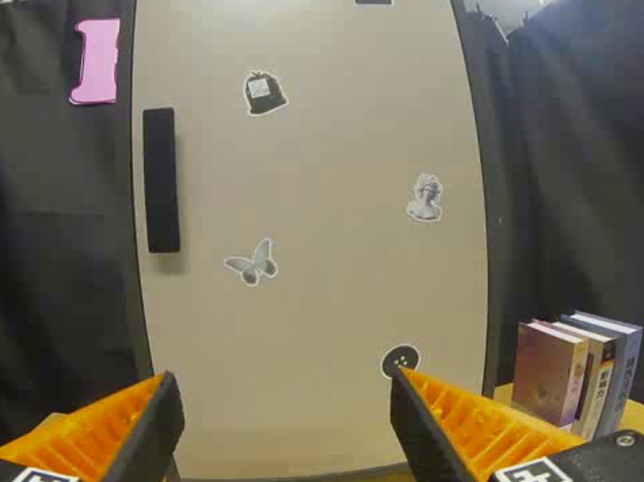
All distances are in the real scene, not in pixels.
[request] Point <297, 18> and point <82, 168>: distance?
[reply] About 845 mm.
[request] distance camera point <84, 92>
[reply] About 1013 mm.
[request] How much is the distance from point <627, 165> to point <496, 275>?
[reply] About 904 mm.
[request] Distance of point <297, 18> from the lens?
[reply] About 348 mm.
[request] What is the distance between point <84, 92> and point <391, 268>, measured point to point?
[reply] About 1054 mm.
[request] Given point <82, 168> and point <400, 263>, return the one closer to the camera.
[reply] Point <400, 263>.
